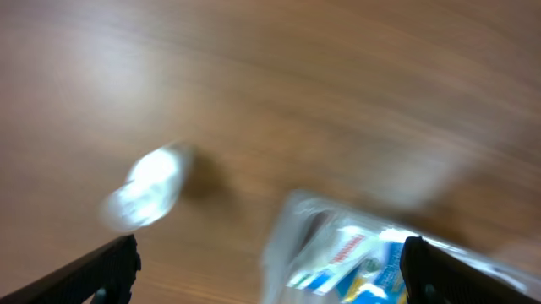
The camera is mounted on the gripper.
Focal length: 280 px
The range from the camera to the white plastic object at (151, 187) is 8 in.
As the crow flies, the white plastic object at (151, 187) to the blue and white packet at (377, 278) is 11 in.
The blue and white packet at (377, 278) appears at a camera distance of 13 in.
